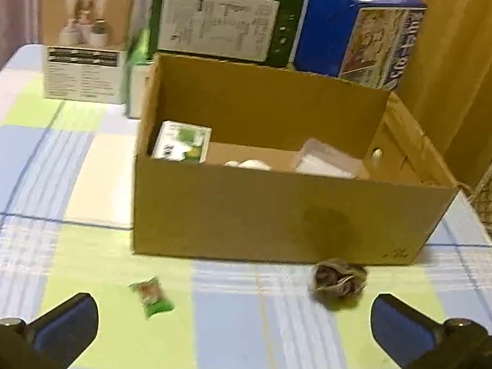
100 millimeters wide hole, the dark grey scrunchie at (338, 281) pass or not yep
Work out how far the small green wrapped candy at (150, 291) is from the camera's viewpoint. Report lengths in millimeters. 385 millimeters
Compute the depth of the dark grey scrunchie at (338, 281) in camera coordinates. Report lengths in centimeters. 40.9 centimeters
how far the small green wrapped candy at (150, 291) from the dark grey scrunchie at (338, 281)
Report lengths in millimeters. 186 millimeters
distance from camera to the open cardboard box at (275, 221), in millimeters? 409 millimeters
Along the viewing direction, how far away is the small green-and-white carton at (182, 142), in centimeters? 46.8 centimeters
